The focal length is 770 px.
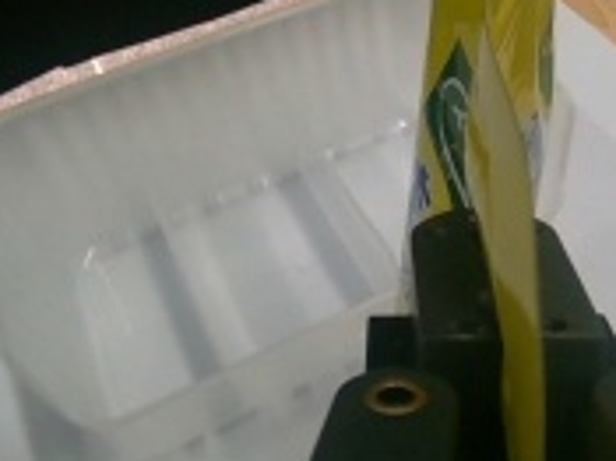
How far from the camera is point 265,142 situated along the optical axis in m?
0.41

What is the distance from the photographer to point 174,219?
1.363 ft

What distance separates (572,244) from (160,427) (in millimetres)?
208

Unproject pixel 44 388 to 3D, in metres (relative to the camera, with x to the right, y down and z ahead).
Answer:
(-0.092, 0.057, 0.287)

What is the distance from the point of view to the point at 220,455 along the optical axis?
32.9 centimetres

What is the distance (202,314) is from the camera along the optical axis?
37.9cm

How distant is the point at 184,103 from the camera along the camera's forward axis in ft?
1.24

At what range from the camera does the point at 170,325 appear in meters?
0.38

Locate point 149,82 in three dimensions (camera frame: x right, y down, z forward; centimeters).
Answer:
(-7.1, -6.8, 36.5)

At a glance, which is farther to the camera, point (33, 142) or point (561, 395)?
point (33, 142)

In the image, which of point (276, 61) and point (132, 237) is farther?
point (132, 237)

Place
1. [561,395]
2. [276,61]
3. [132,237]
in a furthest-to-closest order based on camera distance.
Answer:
[132,237], [276,61], [561,395]

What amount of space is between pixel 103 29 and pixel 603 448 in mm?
1397

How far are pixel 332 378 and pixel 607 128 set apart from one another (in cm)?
21.1

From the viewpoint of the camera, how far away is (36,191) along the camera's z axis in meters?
0.37

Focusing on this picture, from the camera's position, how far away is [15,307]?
0.31 metres

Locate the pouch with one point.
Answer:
(494, 107)

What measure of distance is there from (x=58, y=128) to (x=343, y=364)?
0.17 metres
